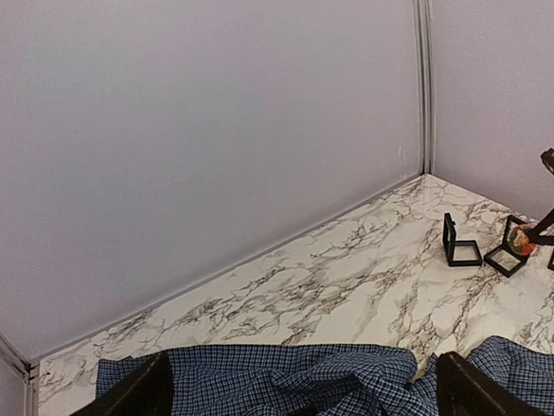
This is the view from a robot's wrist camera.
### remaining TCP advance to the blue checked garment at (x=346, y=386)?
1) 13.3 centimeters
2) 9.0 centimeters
1) 13.3 centimeters

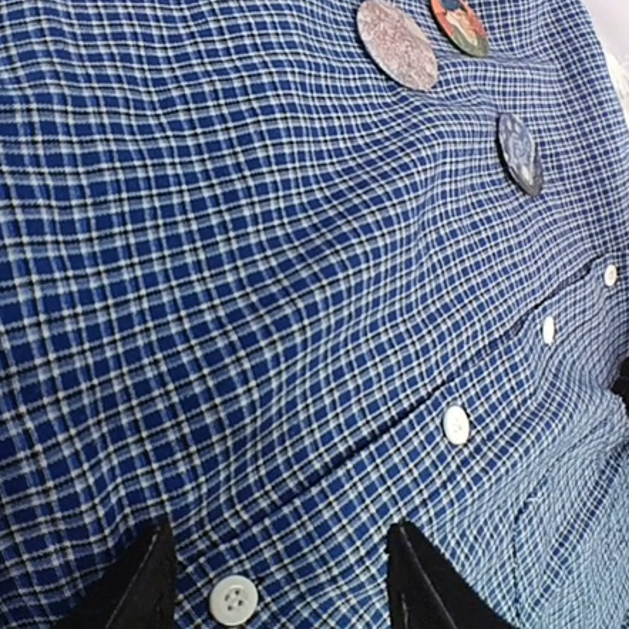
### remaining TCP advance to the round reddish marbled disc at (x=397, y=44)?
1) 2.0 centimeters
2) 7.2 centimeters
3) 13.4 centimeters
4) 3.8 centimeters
3) 13.4 centimeters

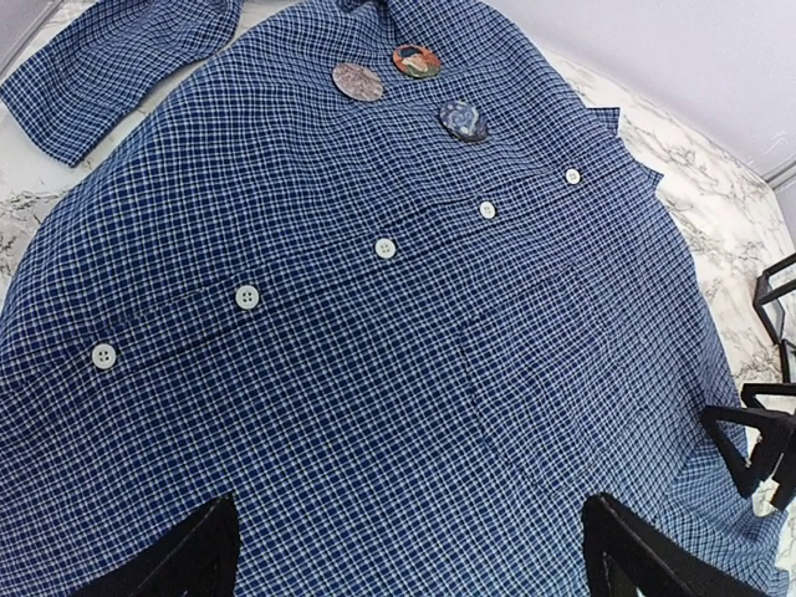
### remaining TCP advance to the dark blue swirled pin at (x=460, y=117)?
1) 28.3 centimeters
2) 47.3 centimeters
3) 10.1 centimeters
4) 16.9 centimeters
1) 28.3 centimeters

